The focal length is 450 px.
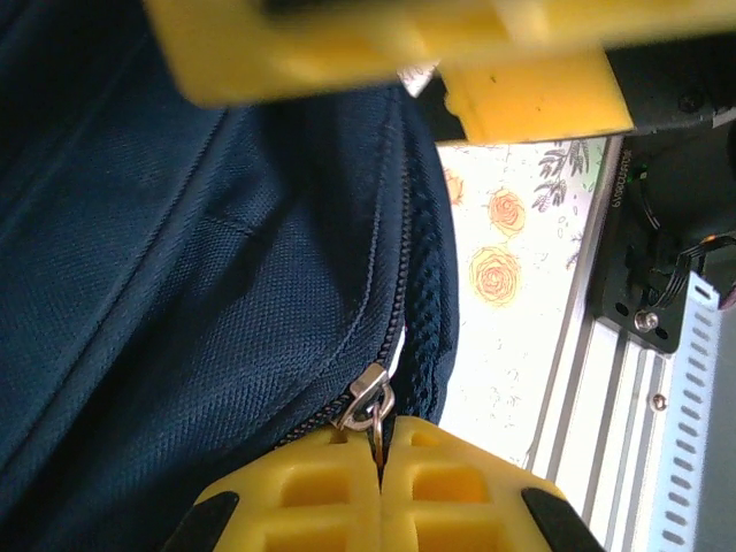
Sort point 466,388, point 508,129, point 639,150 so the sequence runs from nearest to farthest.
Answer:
1. point 508,129
2. point 466,388
3. point 639,150

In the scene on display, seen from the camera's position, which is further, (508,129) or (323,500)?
(508,129)

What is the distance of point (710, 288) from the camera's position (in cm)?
31.8

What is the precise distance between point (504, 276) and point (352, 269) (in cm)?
17.4

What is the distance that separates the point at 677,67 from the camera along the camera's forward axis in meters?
0.10

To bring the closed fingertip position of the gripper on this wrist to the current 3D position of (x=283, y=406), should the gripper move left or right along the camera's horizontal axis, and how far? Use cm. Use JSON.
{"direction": "left", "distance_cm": 1.8}

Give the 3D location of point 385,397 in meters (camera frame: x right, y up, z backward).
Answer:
(0.003, -0.024, -0.087)

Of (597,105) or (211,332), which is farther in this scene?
(597,105)

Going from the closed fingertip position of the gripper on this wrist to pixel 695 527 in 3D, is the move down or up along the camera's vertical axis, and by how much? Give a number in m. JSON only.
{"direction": "down", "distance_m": 0.118}

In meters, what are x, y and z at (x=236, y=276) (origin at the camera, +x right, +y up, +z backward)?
(-0.027, 0.000, -0.090)

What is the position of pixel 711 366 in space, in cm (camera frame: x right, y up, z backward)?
(23.1, -6.1, -30.2)

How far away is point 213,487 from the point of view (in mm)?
67

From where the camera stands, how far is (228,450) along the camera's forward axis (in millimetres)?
80

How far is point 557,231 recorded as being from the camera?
271mm

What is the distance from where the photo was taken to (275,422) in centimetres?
8.3

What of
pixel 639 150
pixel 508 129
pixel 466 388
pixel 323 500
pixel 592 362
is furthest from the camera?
pixel 639 150

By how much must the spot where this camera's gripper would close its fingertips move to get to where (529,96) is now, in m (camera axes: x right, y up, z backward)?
(0.041, 0.084, -0.028)

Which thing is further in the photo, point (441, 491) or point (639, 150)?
point (639, 150)

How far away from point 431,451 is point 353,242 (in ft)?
0.15

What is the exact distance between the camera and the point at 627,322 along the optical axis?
0.27 meters

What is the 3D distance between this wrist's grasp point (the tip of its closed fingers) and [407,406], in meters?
0.009

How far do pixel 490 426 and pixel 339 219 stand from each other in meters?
0.17

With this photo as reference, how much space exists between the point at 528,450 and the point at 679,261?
6.31 inches

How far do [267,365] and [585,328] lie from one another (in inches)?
9.26

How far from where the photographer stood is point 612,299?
0.27m

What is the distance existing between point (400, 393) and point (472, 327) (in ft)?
0.48

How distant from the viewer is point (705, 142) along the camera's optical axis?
0.823 feet
